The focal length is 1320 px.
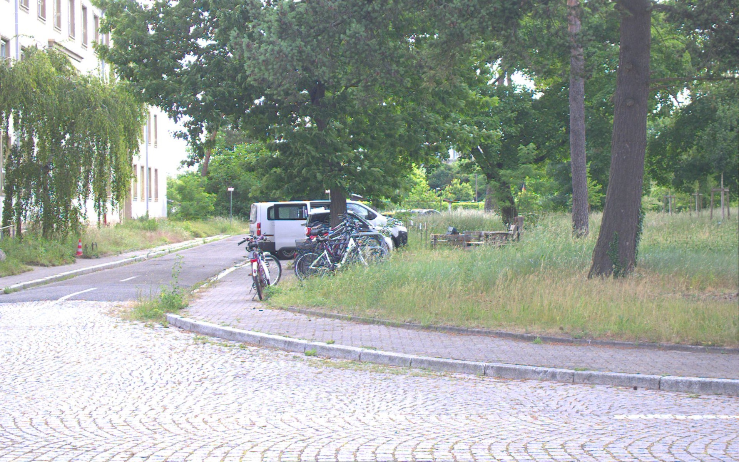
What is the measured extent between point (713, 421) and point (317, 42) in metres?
8.75

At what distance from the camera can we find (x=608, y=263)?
2116 centimetres

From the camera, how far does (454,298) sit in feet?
56.6

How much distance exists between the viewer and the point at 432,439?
850 centimetres

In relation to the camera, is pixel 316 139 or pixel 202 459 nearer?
pixel 202 459

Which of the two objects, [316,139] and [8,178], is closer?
[316,139]

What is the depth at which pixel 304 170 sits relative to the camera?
110ft

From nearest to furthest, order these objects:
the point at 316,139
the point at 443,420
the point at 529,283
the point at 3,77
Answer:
the point at 443,420
the point at 529,283
the point at 316,139
the point at 3,77

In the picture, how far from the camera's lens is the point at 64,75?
143 feet

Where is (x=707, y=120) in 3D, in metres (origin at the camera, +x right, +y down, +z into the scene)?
(16.06, -4.96, 62.17)

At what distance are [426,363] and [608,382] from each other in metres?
2.12

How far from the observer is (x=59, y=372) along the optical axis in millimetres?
12432

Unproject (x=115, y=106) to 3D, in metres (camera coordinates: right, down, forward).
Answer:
(-8.23, -3.88, 43.08)

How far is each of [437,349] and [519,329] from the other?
131cm

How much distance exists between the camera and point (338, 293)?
20.0m

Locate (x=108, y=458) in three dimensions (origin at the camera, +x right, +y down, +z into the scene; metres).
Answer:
(-1.56, 1.39, 7.93)

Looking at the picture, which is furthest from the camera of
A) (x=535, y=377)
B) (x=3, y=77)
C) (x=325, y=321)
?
(x=3, y=77)

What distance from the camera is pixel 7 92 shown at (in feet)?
140

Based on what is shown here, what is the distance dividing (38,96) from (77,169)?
2.79m

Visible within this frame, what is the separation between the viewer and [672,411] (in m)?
9.95

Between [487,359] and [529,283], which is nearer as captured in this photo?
[487,359]

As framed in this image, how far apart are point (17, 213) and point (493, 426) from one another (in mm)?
36641

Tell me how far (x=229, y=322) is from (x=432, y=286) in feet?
11.6
